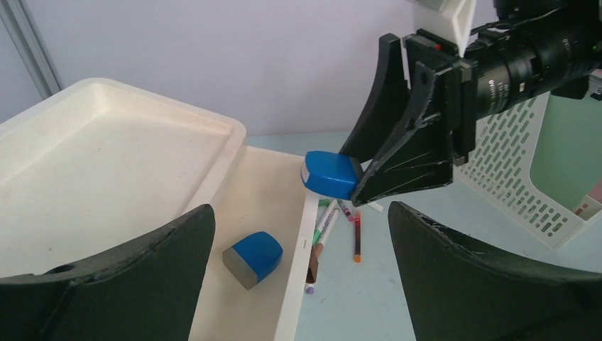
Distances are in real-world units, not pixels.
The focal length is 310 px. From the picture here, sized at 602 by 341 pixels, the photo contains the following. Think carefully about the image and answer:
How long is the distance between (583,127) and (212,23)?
669 mm

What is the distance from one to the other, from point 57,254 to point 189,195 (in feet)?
0.34

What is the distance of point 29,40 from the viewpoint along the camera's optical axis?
0.52 m

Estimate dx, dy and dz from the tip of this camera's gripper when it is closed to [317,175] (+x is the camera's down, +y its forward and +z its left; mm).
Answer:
(-15, 95, -14)

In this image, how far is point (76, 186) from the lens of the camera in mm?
273

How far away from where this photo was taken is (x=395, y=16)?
2.169ft

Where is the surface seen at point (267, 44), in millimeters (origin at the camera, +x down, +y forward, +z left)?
(-265, 633, 74)

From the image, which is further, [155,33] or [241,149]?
[155,33]

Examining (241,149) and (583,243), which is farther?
(583,243)

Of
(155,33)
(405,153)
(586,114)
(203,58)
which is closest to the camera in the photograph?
(405,153)

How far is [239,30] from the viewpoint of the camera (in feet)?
1.98

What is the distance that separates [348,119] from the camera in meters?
0.82

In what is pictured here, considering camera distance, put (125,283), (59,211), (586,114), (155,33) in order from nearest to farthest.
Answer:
(125,283)
(59,211)
(586,114)
(155,33)

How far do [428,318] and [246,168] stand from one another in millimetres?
302

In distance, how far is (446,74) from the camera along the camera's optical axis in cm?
18.2

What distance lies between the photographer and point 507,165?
0.61 m

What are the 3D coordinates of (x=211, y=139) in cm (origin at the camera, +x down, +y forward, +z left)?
(-3.6, 34.4, 10.3)

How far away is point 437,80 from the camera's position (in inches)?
7.28

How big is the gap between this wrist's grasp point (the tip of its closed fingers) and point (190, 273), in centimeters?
5.7

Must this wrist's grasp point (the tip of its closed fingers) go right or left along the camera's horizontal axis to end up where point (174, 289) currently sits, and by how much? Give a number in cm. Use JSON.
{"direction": "left", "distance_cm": 4.2}

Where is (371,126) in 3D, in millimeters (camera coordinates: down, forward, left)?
(-40, 268, -61)

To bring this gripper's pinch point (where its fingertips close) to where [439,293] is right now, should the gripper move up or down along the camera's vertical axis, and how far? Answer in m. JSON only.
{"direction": "down", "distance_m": 0.020}

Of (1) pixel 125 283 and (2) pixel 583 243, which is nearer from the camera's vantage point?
(1) pixel 125 283

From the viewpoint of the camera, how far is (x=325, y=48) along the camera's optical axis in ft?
2.20

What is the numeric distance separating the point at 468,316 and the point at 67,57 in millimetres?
729

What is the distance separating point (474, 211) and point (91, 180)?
66.9 centimetres

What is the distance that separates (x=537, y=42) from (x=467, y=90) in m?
0.07
